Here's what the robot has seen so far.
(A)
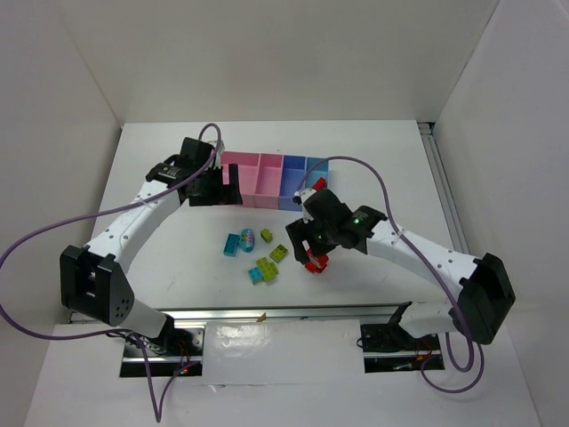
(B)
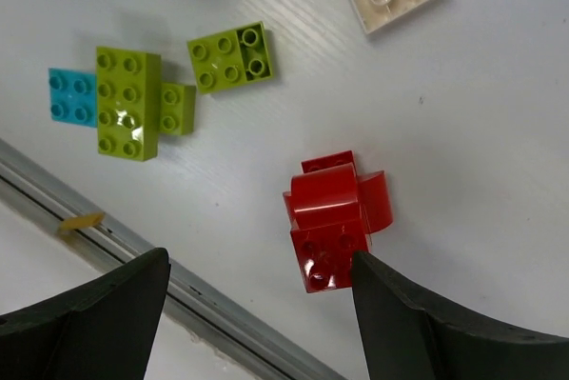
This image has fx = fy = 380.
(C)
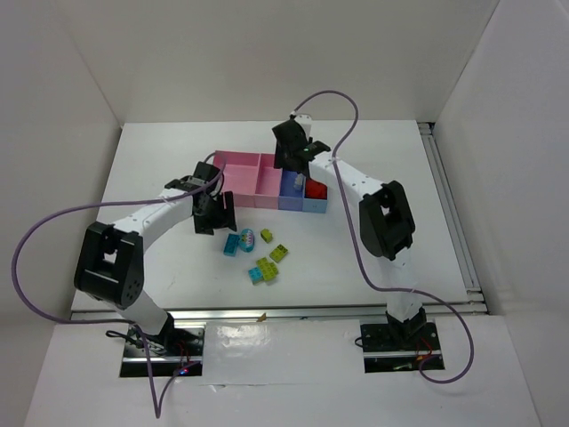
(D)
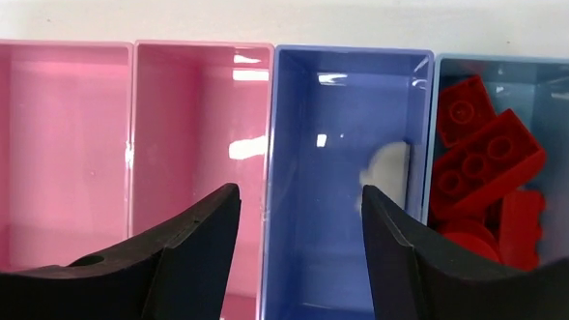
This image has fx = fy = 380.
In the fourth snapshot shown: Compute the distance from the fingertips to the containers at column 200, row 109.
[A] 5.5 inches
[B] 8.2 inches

[A]

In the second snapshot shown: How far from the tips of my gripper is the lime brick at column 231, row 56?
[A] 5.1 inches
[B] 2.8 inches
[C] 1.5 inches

[A]

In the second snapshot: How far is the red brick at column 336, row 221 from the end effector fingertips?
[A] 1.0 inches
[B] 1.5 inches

[B]

